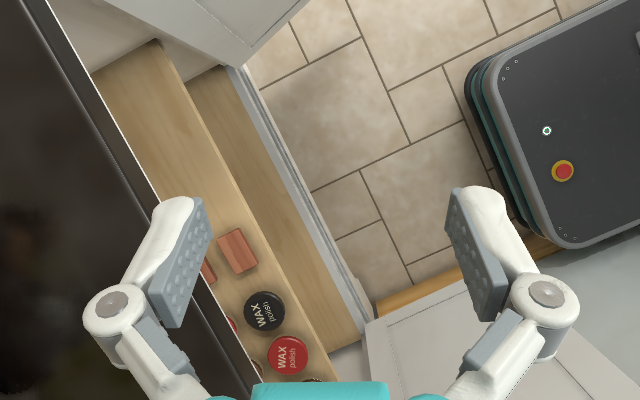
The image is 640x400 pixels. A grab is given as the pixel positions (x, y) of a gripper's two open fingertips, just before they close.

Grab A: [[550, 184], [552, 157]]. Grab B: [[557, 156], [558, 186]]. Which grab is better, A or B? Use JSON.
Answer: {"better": "B", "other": "slips"}

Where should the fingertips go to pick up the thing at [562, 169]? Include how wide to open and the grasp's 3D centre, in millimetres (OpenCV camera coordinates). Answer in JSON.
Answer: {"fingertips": [[559, 183], [567, 158]], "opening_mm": 58, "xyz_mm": [540, -64, 900]}

